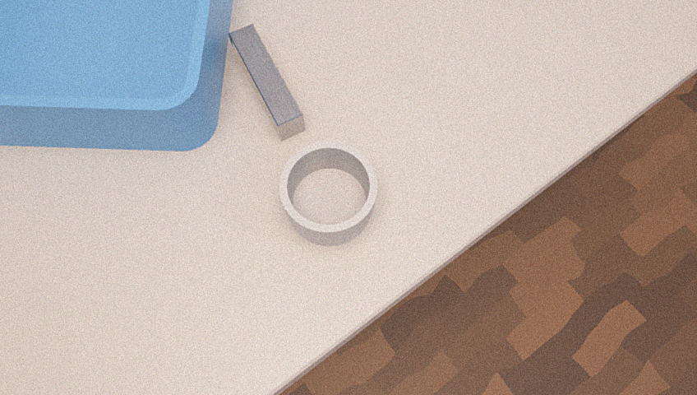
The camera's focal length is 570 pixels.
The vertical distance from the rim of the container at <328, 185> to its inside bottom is 1.2 inches.
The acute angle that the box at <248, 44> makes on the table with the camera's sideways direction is 63°.
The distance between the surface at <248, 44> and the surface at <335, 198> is 5.2 inches.
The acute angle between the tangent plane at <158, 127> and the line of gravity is 0°.
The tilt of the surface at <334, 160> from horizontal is 87°.
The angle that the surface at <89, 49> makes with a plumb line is 90°.
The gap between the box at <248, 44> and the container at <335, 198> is 1.1 inches.
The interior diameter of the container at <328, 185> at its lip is 2.1 inches.
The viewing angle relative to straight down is 21°.
